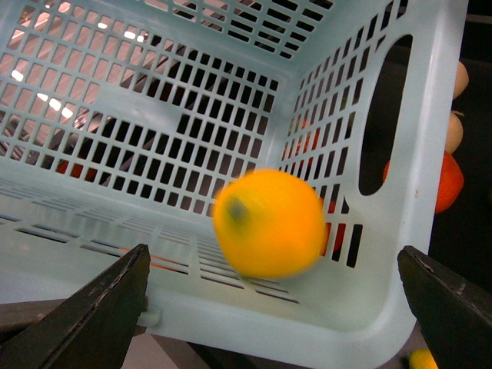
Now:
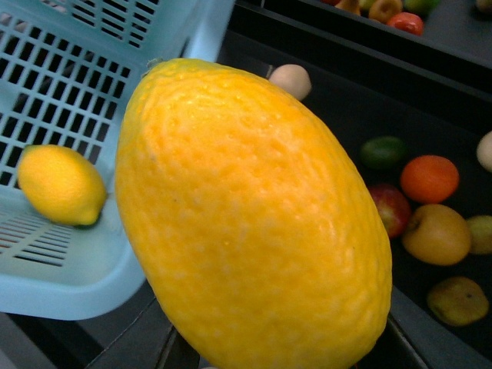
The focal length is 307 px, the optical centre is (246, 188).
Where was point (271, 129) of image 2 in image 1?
moved
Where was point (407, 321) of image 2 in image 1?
on the gripper
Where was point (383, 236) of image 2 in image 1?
moved
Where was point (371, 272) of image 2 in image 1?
on the gripper
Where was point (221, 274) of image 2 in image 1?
moved
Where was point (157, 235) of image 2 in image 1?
moved
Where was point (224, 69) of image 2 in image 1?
moved
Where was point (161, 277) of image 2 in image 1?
moved
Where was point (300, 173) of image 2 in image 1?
moved
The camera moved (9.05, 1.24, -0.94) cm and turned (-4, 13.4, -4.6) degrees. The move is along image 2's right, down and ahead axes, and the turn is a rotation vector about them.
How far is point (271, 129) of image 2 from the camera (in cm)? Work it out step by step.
Match in image 1: it moved, so can't triangulate
Estimated depth ≈ 6.2 cm
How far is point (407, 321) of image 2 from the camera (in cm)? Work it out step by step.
Match in image 1: it moves with the camera, so can't triangulate
Estimated depth ≈ 6.7 cm
